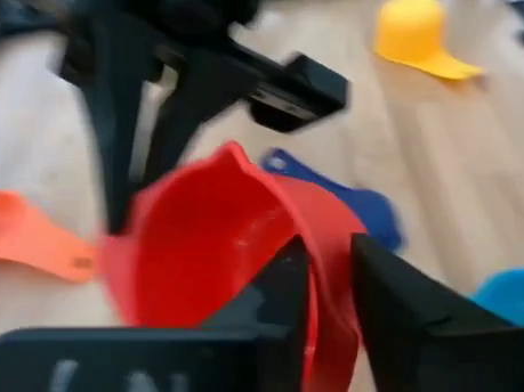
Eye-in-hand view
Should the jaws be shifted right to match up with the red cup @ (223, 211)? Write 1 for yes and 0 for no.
0
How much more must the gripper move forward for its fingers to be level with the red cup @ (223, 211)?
4.0cm.
